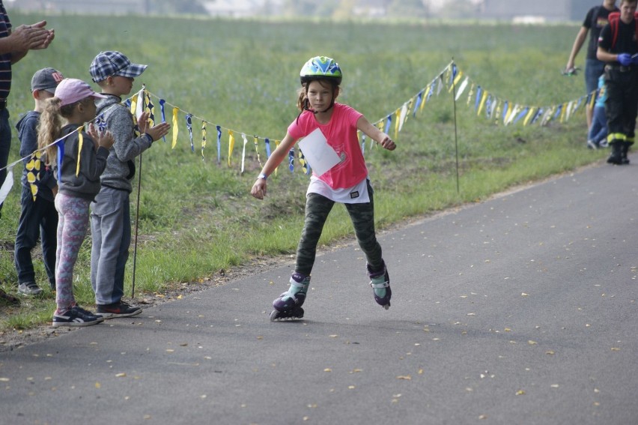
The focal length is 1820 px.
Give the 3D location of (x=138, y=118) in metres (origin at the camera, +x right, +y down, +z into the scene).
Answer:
(-1.23, -0.64, 12.38)

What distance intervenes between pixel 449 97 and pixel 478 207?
21.5m

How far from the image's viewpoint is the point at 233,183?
22.7 meters

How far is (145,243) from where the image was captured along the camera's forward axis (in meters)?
17.4

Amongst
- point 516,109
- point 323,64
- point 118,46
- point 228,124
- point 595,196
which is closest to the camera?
point 323,64

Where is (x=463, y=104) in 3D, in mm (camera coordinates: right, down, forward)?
(3340, -2486, 42031)

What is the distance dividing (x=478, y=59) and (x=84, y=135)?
181 feet

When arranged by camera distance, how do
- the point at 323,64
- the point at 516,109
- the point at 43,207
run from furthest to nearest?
the point at 516,109 > the point at 43,207 > the point at 323,64

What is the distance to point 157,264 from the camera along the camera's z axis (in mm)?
15453

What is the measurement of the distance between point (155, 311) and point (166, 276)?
1784mm

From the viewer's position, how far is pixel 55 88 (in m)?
13.8

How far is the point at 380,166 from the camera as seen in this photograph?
27.0 meters

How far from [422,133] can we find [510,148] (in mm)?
2543

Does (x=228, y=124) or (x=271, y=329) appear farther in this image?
(x=228, y=124)

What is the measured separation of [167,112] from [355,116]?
23.4 metres

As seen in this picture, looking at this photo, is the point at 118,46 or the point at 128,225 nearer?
the point at 128,225

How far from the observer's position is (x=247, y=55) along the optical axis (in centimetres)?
5900

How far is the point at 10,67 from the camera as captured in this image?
1343cm

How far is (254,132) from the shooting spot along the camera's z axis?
30984mm

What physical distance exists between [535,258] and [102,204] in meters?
5.30

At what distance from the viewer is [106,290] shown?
12469 millimetres

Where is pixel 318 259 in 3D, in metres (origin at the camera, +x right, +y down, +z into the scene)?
(0.00, 0.43, 16.67)

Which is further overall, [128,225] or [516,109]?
[516,109]
